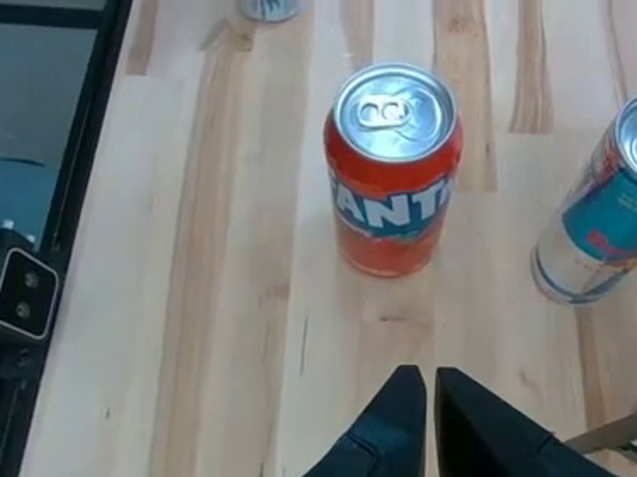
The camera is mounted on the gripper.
**Question:** distance camera the can near (x=393, y=129)
A) 36.3 centimetres
B) 24.3 centimetres
C) 16.3 centimetres
**Answer:** B

**Question:** Edge to edge, how wide is the can near (x=393, y=129)?
A) 5.8 centimetres
B) 3.1 centimetres
C) 11.0 centimetres
**Answer:** A

